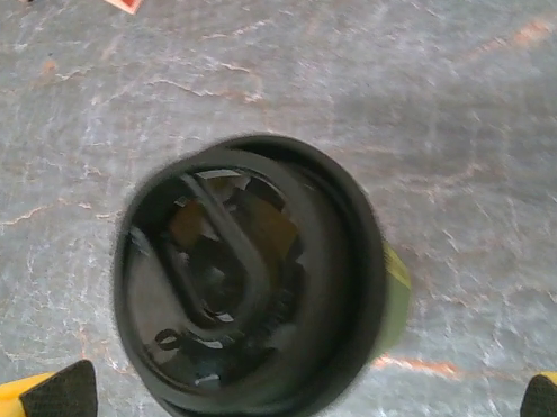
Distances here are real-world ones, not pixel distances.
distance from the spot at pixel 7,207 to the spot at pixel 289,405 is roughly 0.36 m
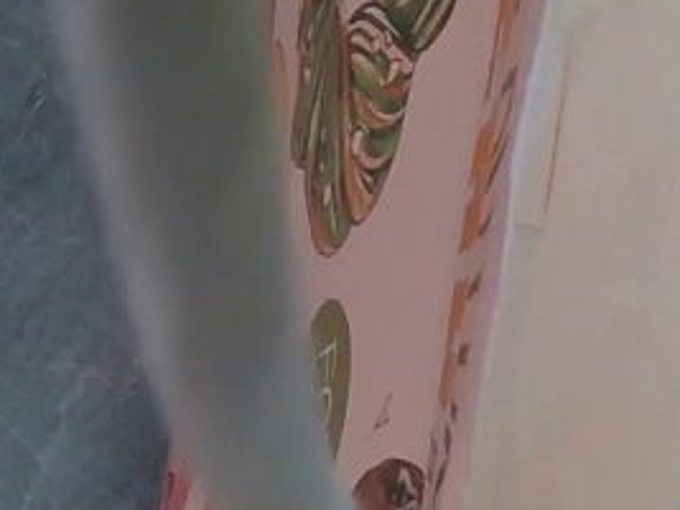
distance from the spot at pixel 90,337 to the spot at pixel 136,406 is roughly 0.03 m
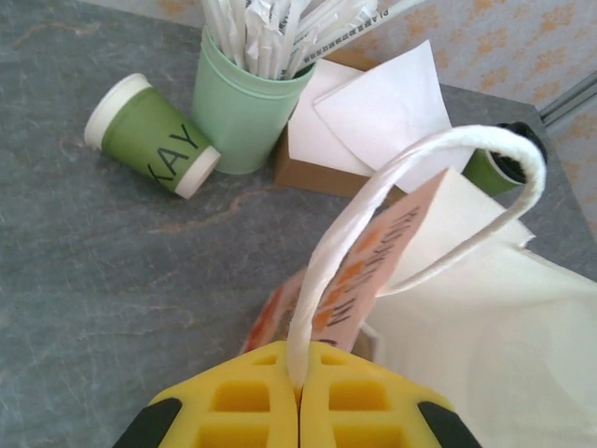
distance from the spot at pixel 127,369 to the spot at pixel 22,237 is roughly 0.16 m
